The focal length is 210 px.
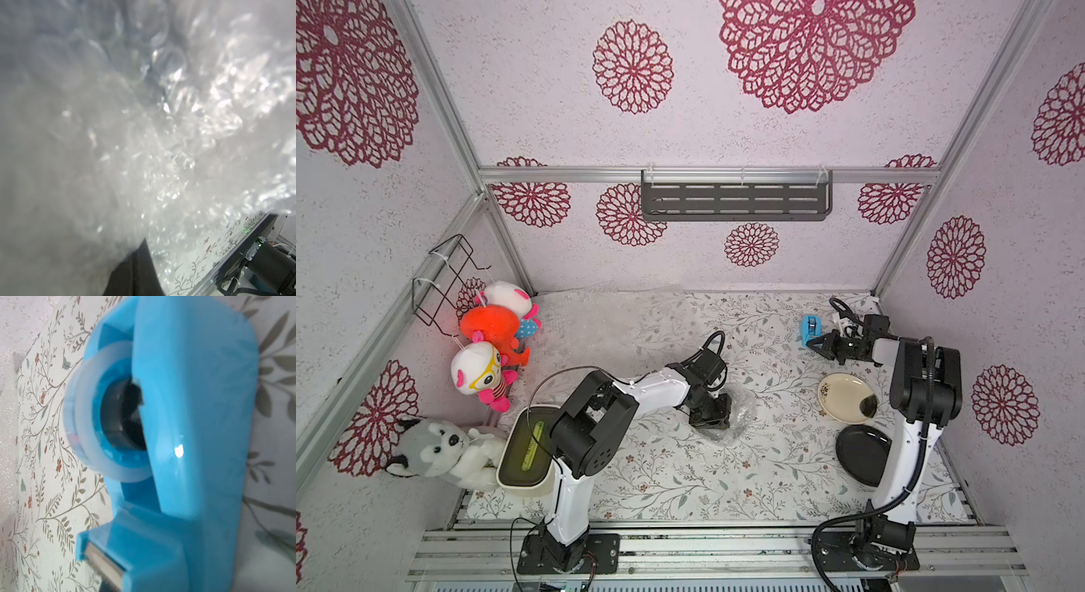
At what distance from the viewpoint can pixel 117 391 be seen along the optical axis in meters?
0.07

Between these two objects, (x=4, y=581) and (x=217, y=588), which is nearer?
(x=217, y=588)

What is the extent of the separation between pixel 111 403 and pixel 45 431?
21.2cm

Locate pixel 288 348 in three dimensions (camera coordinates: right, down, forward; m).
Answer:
(0.045, -0.029, 0.076)

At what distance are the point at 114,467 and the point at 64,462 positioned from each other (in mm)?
143

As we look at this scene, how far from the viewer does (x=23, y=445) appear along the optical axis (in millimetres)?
318

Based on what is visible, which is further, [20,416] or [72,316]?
[20,416]

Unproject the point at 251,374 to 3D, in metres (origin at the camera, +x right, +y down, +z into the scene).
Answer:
(0.035, -0.022, 0.079)

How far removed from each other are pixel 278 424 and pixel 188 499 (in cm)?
3.9

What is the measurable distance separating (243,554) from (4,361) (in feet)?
1.80

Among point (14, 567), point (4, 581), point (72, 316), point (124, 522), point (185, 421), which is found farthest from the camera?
point (4, 581)

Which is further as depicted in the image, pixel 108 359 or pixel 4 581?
pixel 4 581

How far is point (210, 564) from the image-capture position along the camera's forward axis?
0.221 feet

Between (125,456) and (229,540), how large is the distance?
0.142 feet

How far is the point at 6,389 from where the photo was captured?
441mm

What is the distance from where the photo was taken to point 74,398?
0.07 m

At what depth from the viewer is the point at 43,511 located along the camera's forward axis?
22.5cm

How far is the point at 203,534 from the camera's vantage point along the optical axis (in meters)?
0.07

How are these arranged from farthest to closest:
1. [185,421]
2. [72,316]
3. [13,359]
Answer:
[13,359]
[72,316]
[185,421]

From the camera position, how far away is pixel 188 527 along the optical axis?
6.6cm

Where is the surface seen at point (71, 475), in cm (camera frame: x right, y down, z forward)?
(-6.9, 2.6, 18.1)

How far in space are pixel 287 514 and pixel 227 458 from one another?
0.97 inches

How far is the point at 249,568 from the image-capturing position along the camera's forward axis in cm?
7.6
